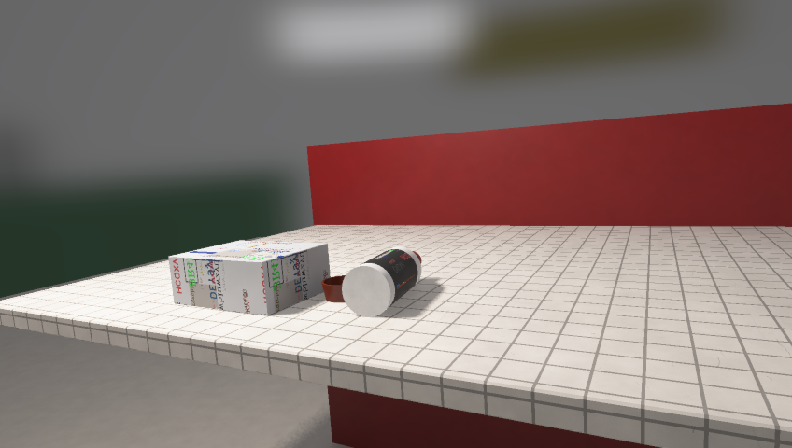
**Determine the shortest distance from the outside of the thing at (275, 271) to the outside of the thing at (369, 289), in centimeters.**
7.7 centimetres

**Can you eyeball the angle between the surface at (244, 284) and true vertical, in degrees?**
0°

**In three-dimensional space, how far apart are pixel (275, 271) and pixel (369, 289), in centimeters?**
13.3 centimetres

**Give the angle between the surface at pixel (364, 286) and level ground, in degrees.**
90°

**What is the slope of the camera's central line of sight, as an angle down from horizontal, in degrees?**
7°

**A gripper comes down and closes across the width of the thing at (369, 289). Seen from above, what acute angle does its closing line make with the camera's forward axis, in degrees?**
70°

